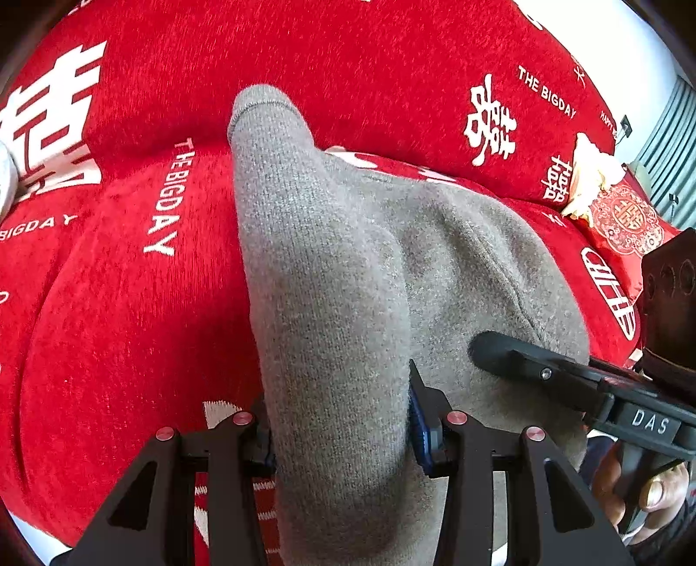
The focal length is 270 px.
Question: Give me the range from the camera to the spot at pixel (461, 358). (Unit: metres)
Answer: 0.118

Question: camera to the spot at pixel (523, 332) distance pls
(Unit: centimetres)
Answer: 11.1

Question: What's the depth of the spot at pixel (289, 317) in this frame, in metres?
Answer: 0.079

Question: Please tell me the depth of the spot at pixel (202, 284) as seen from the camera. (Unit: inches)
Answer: 6.9

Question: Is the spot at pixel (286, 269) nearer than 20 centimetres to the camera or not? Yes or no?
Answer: Yes

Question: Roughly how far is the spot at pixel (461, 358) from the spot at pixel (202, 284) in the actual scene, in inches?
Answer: 6.9

